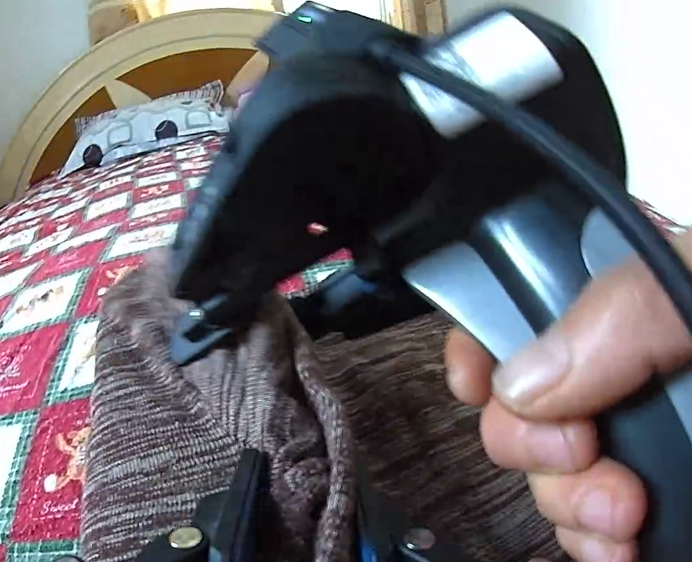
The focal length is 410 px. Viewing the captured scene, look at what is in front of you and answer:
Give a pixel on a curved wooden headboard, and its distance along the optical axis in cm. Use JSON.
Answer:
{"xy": [105, 69], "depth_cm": 123.3}

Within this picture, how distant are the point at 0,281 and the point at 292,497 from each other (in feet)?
1.60

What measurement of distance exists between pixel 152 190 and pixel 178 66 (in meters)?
1.02

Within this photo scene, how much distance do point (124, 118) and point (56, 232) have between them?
0.84 metres

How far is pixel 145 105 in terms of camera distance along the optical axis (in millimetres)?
1198

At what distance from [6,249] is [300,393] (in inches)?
26.45

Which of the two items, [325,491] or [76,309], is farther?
[76,309]

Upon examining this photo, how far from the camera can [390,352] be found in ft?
0.61

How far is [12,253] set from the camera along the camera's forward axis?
0.48 metres

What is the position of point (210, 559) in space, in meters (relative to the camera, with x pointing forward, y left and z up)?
(0.062, 0.026, -0.054)

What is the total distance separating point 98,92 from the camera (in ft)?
4.14

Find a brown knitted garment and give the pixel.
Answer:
(211,439)

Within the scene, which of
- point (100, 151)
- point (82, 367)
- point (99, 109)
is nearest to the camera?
point (82, 367)

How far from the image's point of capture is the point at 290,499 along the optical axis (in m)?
0.10

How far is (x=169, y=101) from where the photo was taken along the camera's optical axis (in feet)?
4.05

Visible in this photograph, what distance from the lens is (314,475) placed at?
110 millimetres

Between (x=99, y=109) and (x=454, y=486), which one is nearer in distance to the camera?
(x=454, y=486)

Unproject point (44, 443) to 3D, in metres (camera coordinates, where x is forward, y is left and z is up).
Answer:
(0.161, 0.163, -0.081)

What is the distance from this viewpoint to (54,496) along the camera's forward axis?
5.21 inches

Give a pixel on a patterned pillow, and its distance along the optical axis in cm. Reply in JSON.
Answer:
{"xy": [145, 128], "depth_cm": 116.7}
